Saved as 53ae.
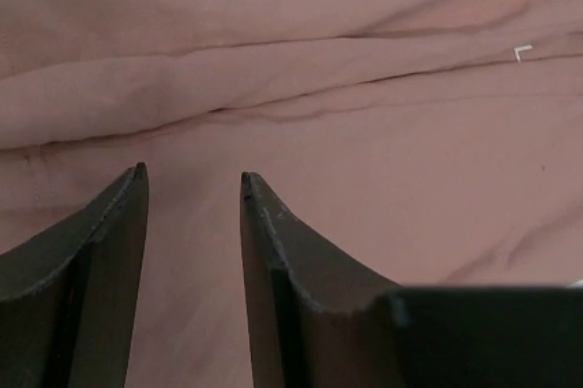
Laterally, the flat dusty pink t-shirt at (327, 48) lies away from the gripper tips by 6.0 cm to the right.
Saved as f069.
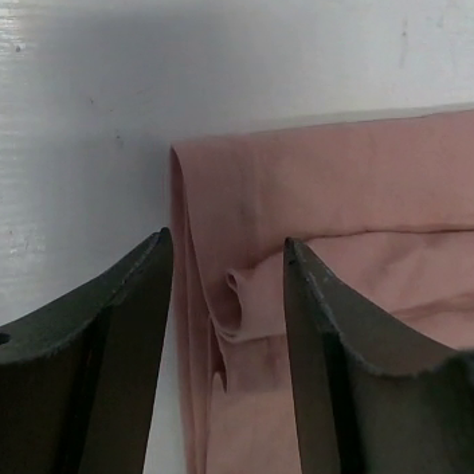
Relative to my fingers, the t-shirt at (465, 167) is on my right.
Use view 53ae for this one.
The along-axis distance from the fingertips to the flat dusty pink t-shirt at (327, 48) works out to 11.4 cm.
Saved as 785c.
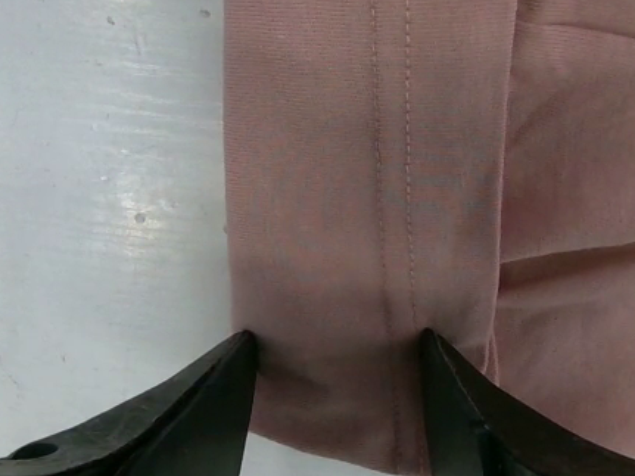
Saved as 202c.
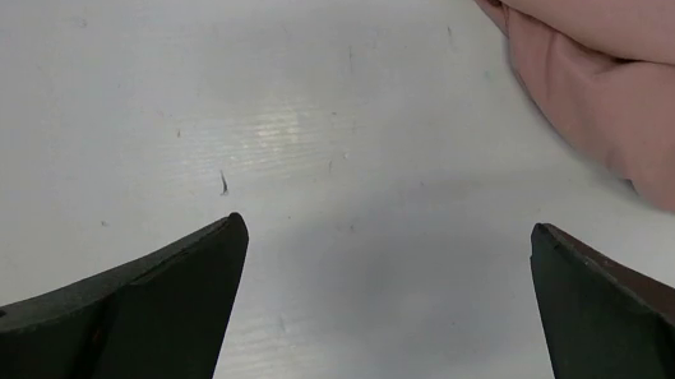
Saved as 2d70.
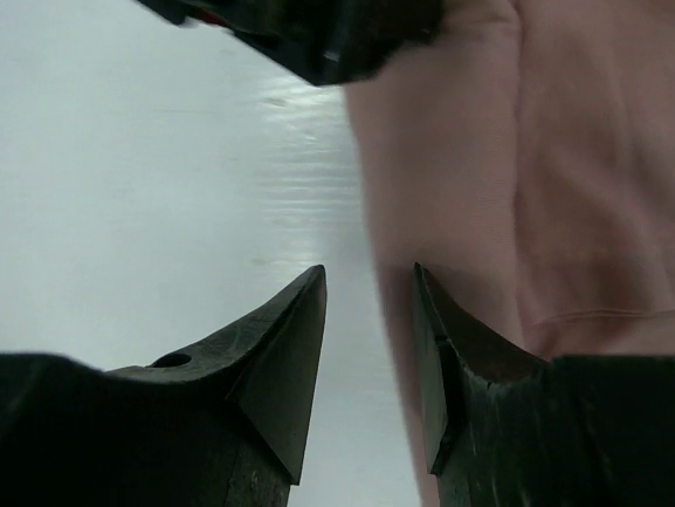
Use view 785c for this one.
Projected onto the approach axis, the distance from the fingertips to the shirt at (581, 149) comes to 2.7 cm.
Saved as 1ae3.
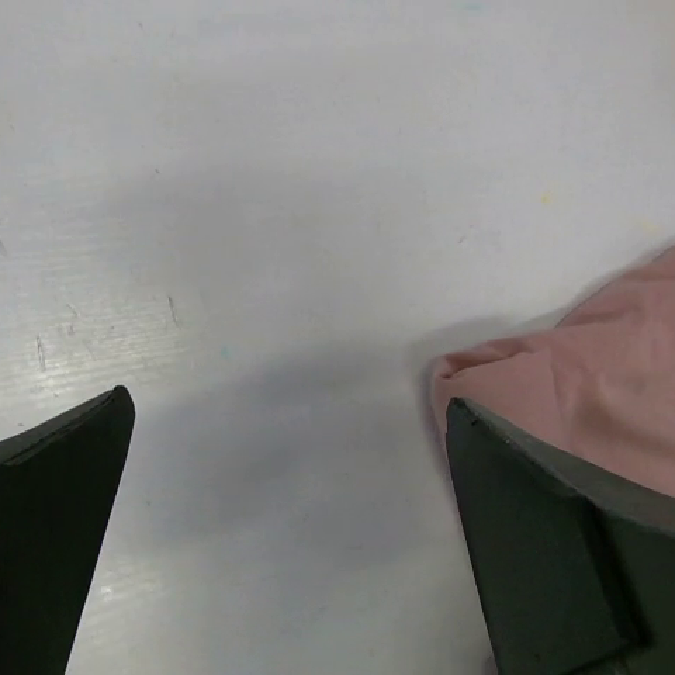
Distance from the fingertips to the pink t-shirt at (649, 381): 25.2 cm.
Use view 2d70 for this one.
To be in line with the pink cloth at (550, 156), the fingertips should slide 6.8 cm to the right.
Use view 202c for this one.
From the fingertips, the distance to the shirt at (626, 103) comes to 20.3 cm.
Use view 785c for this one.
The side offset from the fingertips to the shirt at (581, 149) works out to 5.7 cm to the right.
